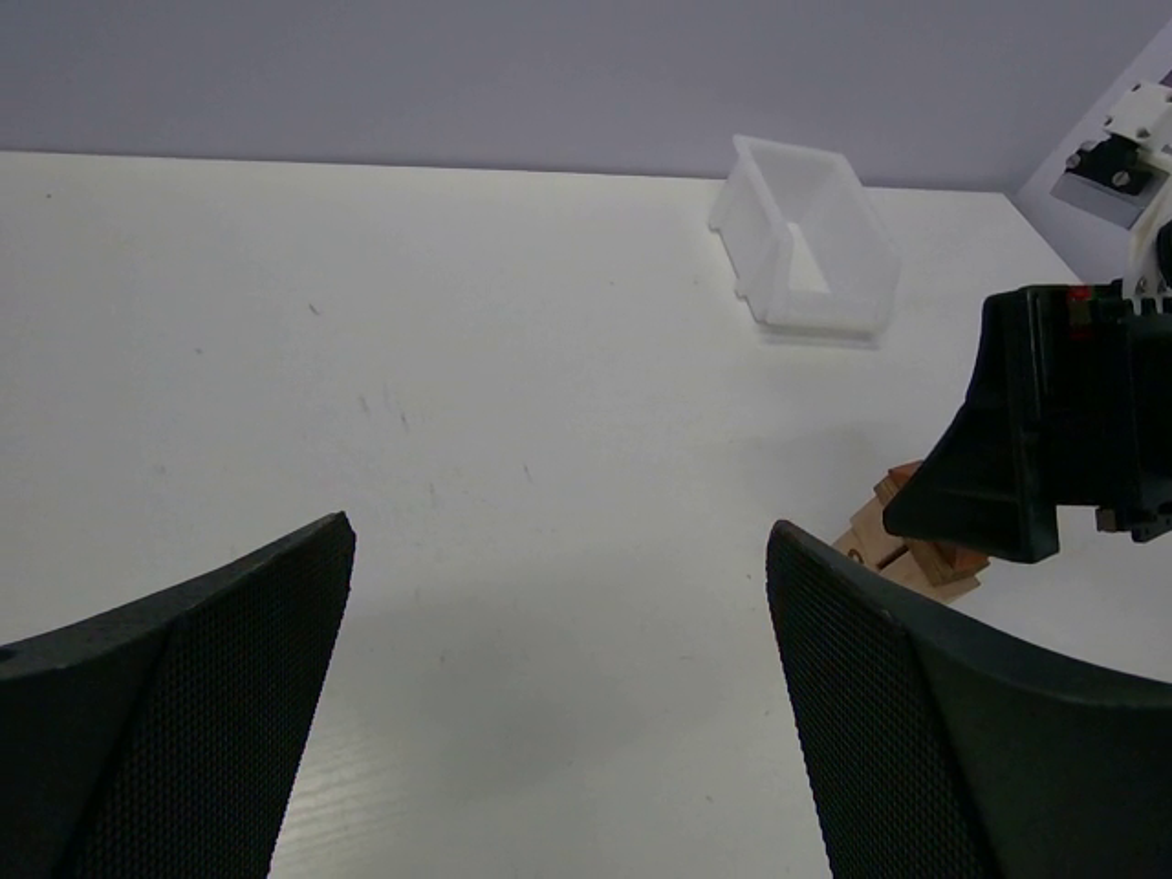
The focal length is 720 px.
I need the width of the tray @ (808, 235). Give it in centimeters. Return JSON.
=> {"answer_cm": 16.8}
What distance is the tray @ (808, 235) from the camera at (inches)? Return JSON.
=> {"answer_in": 27.8}
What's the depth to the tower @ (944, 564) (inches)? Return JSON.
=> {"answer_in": 14.0}
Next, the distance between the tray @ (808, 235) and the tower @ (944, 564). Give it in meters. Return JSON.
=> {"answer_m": 0.444}
